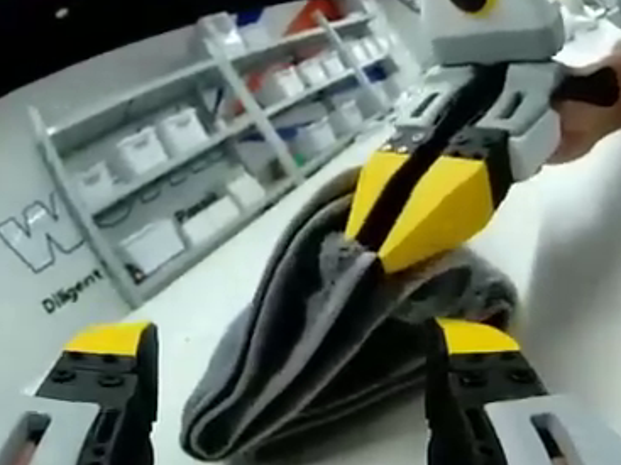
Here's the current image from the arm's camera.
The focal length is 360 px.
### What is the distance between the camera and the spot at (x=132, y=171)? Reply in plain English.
Roughly 2.010 m.

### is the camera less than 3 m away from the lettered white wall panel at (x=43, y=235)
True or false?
true

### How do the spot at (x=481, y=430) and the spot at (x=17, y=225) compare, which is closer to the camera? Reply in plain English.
It looks like the spot at (x=481, y=430) is nearer.

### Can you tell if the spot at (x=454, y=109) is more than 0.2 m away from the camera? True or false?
false

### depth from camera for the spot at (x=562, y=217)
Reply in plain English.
It's 0.207 m away.

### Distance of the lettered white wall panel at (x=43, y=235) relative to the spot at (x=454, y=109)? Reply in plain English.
Close to 2.762 m.

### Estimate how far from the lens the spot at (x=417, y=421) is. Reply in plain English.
Estimated at 0.154 m.

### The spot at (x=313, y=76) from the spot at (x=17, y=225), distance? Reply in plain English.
roughly 2.881 m

